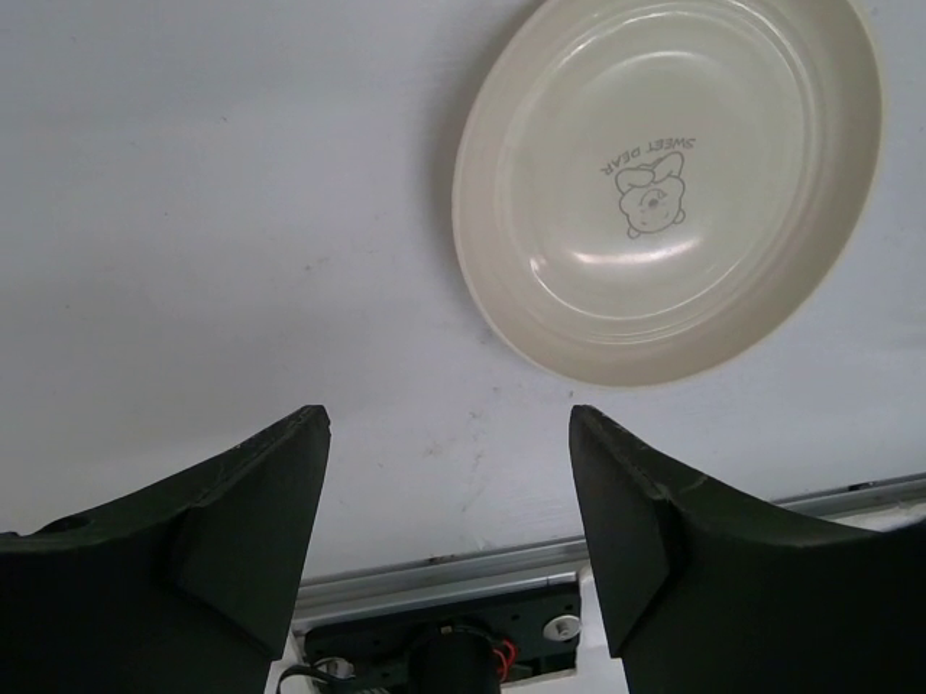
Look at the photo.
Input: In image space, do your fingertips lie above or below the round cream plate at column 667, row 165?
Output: below
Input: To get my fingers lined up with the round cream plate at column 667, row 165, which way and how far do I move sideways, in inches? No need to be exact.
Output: right by 4
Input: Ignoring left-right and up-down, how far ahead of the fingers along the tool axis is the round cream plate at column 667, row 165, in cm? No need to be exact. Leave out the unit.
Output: 15
